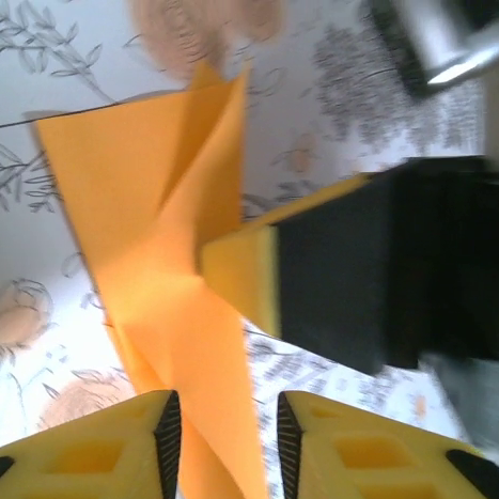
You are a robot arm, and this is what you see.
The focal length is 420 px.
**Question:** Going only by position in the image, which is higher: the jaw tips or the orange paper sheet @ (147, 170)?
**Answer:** the orange paper sheet @ (147, 170)

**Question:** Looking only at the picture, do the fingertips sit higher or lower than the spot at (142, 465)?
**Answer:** higher

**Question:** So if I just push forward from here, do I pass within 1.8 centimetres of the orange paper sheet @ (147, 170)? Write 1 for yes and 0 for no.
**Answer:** 0

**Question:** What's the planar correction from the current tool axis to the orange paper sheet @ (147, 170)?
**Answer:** left 2.7 centimetres, up 3.6 centimetres

